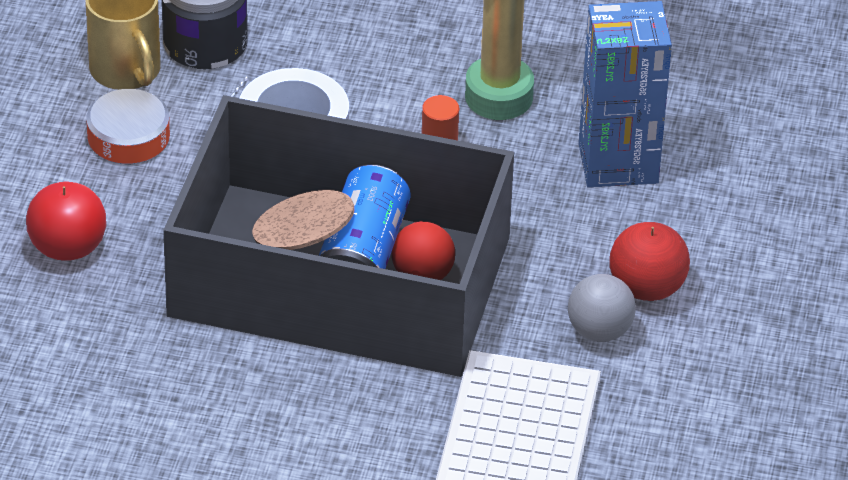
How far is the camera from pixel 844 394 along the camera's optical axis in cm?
353.1

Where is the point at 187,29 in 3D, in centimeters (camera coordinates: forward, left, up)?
(379.8, 24.7, 22.0)

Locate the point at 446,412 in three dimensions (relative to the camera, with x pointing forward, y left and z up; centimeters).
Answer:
(350.2, -2.2, -16.6)

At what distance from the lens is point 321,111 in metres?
3.78

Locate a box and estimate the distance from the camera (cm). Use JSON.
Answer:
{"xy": [624, 93], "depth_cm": 363.9}

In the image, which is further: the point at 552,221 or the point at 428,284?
the point at 552,221

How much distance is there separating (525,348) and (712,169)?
0.33 metres

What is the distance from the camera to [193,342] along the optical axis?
3560mm

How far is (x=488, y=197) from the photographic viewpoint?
142.96 inches

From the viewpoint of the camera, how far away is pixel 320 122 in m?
3.62

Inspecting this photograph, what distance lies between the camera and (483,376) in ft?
11.53

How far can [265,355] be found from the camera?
3.55 metres

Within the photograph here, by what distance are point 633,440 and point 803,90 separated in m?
0.54

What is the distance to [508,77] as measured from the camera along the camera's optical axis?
3.77 metres

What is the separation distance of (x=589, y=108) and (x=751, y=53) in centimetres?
28.2

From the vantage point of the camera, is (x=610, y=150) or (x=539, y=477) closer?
(x=539, y=477)

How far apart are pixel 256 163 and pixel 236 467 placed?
0.38m
